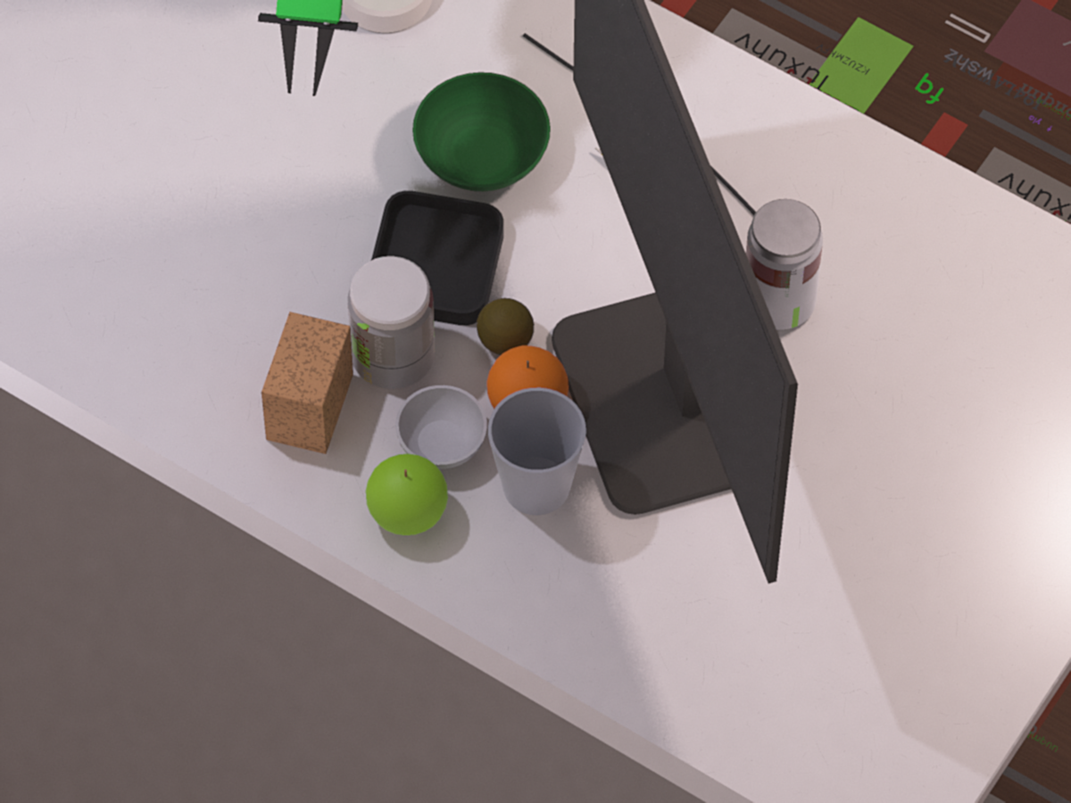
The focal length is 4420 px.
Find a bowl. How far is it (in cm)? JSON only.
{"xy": [442, 426], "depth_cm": 410.8}
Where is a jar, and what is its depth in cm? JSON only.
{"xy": [391, 322], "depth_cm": 403.0}
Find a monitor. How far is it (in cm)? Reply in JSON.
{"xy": [706, 327], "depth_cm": 383.6}
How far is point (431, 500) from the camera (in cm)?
400.8
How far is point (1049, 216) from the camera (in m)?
4.231
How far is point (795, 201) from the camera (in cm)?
408.3
